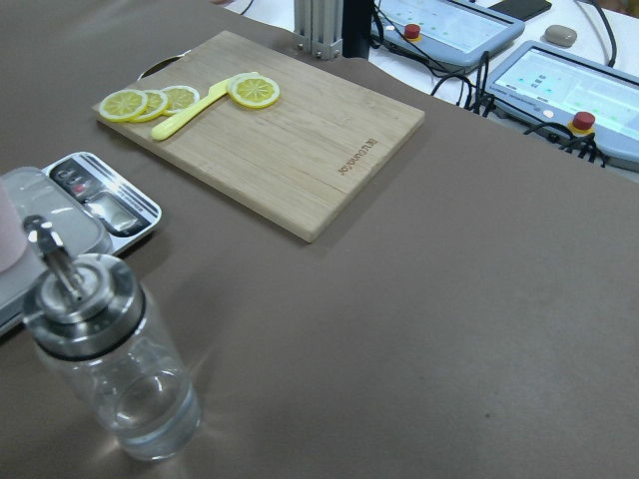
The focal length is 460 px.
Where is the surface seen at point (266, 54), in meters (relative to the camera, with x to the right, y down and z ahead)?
(-0.075, -0.253, 0.634)

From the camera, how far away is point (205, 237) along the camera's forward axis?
1.484ft

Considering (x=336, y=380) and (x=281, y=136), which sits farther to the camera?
(x=281, y=136)

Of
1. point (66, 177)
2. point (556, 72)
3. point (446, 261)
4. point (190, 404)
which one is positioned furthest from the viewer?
point (556, 72)

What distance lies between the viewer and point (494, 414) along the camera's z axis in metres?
0.350

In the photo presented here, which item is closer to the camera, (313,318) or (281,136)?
(313,318)

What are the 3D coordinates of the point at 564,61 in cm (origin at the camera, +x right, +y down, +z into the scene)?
(43.1, -31.3, 81.4)

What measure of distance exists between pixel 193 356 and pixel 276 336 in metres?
0.069

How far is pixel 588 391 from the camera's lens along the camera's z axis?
0.363 meters

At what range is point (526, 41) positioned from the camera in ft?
2.788

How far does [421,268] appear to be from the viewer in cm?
43.5

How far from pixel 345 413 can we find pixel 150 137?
1.200 ft

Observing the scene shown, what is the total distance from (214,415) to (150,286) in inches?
5.30

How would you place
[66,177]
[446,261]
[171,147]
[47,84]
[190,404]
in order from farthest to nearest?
[47,84]
[171,147]
[66,177]
[446,261]
[190,404]

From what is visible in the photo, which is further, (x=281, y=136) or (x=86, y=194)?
(x=281, y=136)

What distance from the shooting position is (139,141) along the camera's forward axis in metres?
0.529

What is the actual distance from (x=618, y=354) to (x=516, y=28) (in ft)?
2.319

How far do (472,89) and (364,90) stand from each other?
0.912 ft

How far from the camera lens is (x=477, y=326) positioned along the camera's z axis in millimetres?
397

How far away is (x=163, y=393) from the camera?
0.276 metres

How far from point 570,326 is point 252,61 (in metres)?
0.495

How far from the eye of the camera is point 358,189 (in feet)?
1.599

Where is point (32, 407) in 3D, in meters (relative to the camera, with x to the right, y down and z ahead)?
(-0.216, 0.128, 0.345)
